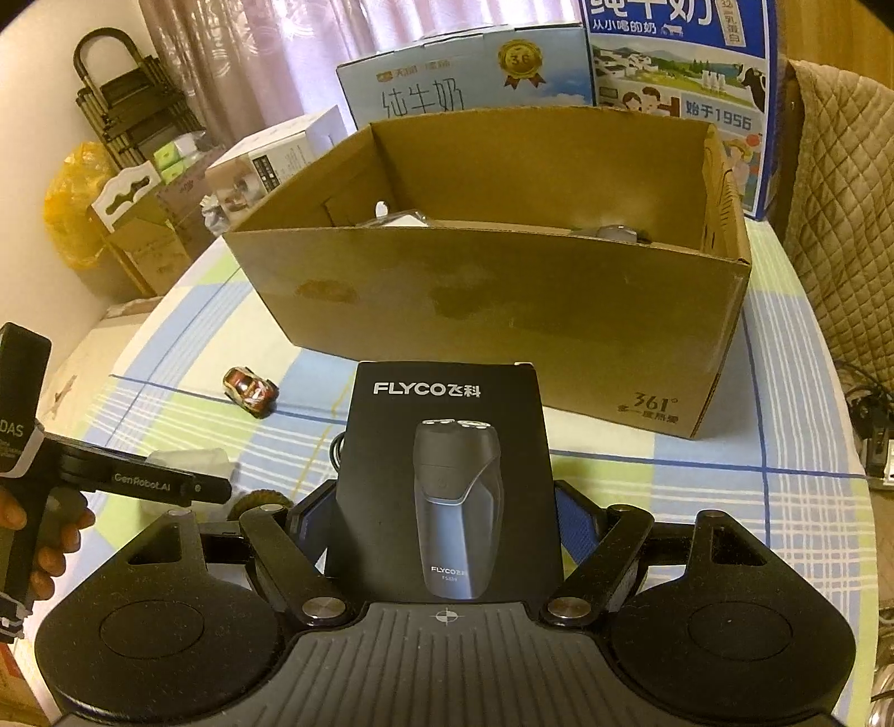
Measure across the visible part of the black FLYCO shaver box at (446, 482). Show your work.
Real span ≈ 6.5 cm
Opposite edges: (338, 474), (552, 490)
Apparent span = √((552 − 338)² + (490 − 474)²) = 215 px
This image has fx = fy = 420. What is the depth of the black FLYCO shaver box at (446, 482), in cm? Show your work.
Depth = focal length × real span ÷ apparent span = 420 × 6.5 ÷ 215 = 12.7 cm
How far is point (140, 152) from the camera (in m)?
1.181
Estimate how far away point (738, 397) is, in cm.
22.7
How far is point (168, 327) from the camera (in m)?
0.461
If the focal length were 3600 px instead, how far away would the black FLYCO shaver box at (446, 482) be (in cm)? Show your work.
Depth = focal length × real span ÷ apparent span = 3600 × 6.5 ÷ 215 = 108.8 cm
